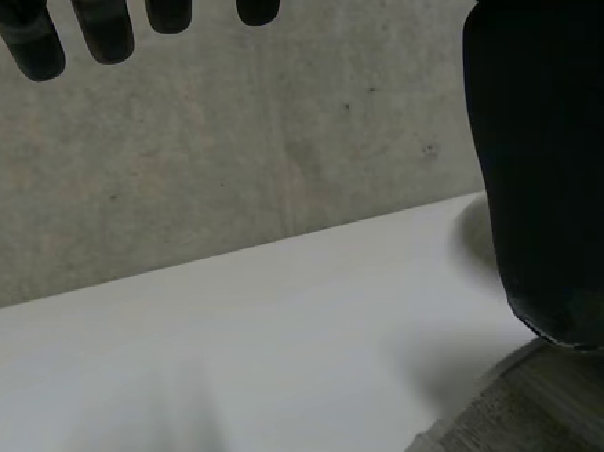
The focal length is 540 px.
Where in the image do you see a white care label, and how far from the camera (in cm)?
white care label not found

How far back from the lens is the wall located at column 111, row 193 in cm? A rough figure will do.
approx. 63 cm

How far back from the lens is the table located at column 181, row 371 in cm? A rough figure will do.
approx. 43 cm

